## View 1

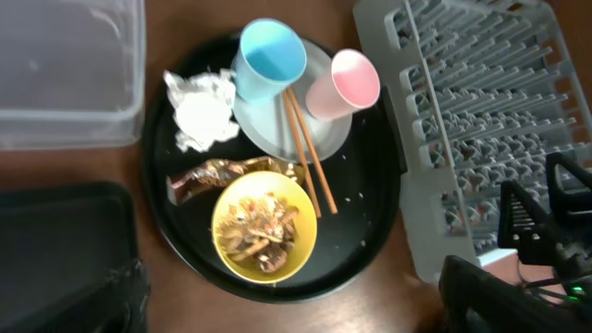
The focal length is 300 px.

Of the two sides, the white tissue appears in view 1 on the left.
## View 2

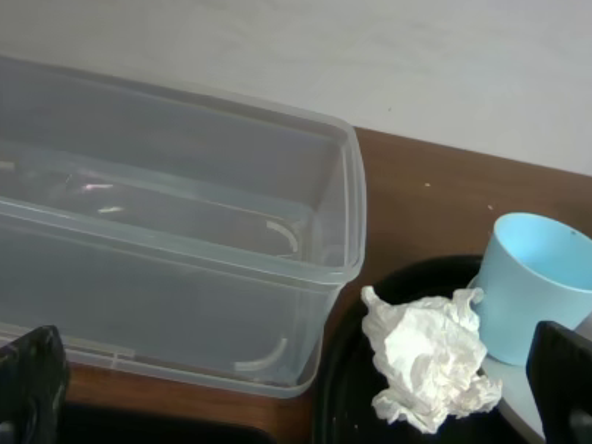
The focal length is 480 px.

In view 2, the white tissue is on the right.
